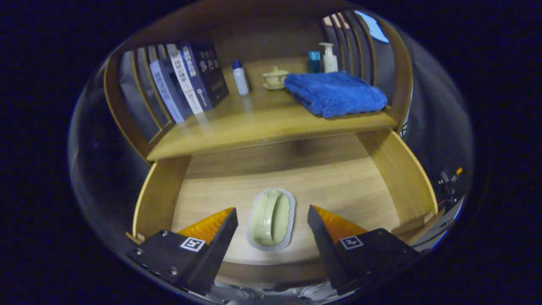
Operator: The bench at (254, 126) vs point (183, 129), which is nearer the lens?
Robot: The bench at (254, 126).
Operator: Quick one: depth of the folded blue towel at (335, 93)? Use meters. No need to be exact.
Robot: Around 0.19 meters.
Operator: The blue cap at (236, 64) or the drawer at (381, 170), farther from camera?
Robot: The blue cap.
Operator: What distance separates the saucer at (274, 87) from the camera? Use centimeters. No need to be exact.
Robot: Around 34 centimeters.
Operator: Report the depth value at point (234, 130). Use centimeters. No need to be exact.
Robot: Around 23 centimeters.
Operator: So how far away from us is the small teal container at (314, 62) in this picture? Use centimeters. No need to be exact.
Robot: Around 30 centimeters.
